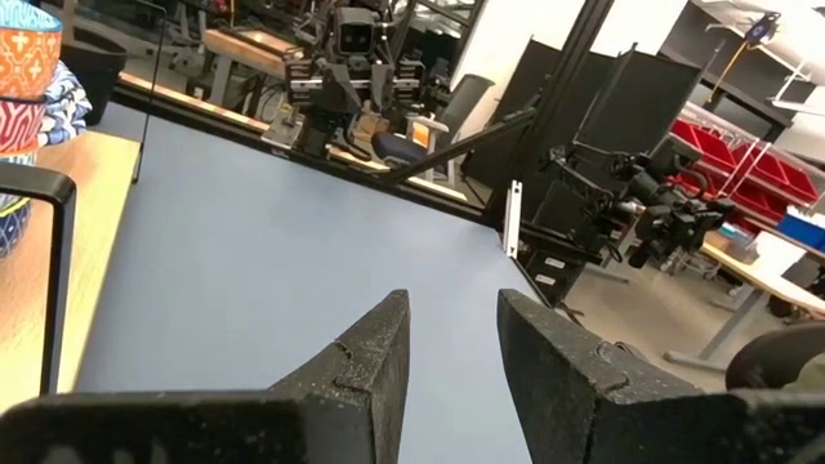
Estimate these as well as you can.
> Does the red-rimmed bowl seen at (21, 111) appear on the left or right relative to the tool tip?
Going by the photo, left.
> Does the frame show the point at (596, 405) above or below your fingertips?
In the frame, the point at (596, 405) is below the fingertips.
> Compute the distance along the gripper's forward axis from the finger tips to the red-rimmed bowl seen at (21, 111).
The red-rimmed bowl seen at (21, 111) is 3.3 inches ahead.
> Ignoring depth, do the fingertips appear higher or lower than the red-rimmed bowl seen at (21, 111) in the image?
The fingertips are lower in the image.
